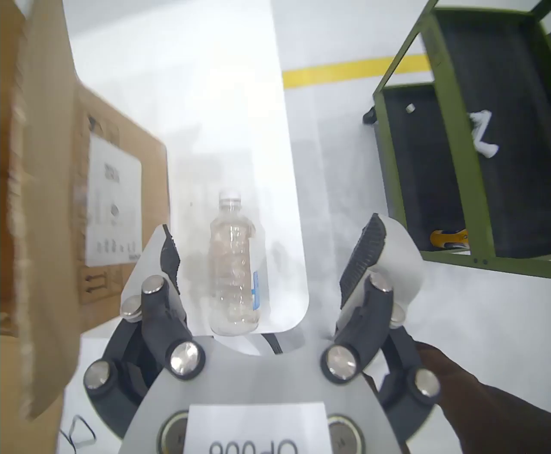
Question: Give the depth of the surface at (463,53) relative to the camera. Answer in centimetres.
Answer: About 46.7 centimetres

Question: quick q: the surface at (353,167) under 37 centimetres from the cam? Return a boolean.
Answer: False

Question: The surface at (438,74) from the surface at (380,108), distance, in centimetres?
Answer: About 30.8 centimetres

